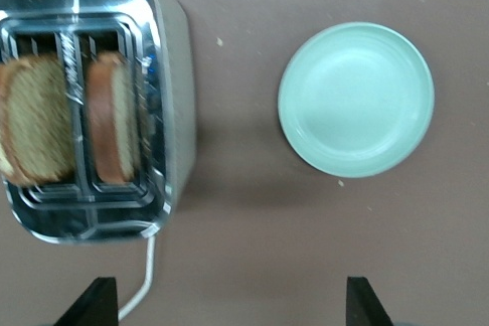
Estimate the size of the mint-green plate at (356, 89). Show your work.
Real size ≈ 19.8 cm
Opposite edges: (300, 155), (412, 44)
Size in the image = √((412 - 300)² + (155 - 44)²) = 158 px
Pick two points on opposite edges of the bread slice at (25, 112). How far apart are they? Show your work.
Real size ≈ 10.1 cm
Opposite edges: (18, 60), (35, 184)
Size in the image = √((35 - 18)² + (184 - 60)²) = 125 px
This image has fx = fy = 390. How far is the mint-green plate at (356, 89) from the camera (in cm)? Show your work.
Depth = focal length · real size / size in the image = 390 · 19.8 / 158 = 48.9 cm
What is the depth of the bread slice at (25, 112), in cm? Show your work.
Depth = focal length · real size / size in the image = 390 · 10.1 / 125 = 31.5 cm
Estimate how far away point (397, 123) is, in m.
0.521
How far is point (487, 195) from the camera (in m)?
0.559
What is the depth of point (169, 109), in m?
0.345
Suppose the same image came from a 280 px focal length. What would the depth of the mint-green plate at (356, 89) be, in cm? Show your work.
Depth = focal length · real size / size in the image = 280 · 19.8 / 158 = 35.1 cm
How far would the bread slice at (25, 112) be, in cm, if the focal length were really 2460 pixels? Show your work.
Depth = focal length · real size / size in the image = 2460 · 10.1 / 125 = 198.8 cm
